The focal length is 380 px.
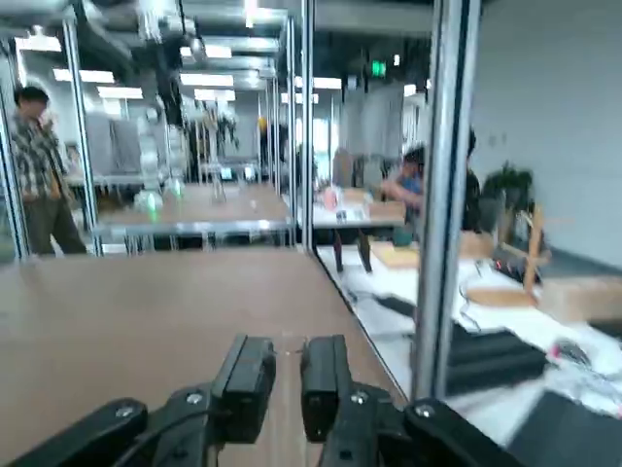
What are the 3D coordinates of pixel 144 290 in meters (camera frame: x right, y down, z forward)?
(-0.548, 0.171, 1.209)

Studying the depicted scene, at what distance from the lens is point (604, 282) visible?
3.316 feet

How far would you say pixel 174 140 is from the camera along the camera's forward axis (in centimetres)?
370.1

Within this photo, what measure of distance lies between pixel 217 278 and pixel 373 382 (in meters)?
0.75

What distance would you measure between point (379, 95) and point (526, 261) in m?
5.03

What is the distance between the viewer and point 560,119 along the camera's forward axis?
3839mm

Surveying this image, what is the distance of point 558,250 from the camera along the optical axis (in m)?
3.90

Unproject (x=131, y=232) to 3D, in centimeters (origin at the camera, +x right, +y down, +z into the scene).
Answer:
(-108.0, -3.3, 221.7)

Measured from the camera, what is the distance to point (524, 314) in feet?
3.44

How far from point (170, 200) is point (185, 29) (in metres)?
2.63

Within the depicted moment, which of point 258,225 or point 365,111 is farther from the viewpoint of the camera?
point 365,111

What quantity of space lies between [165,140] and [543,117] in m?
3.95

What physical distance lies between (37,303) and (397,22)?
5372mm

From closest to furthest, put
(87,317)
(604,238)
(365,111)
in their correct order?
(87,317)
(604,238)
(365,111)

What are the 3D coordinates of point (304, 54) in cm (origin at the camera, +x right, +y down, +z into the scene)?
(-3.9, -76.5, 156.9)

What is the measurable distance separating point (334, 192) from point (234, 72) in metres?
1.79

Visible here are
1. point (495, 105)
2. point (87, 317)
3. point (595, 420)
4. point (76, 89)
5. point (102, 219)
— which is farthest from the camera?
point (495, 105)

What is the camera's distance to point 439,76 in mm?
459

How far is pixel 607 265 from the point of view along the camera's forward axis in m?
3.41

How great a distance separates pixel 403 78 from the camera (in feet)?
18.49

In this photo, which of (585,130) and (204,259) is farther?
(585,130)

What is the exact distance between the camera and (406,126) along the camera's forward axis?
560.8 cm

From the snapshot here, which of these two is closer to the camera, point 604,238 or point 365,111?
point 604,238
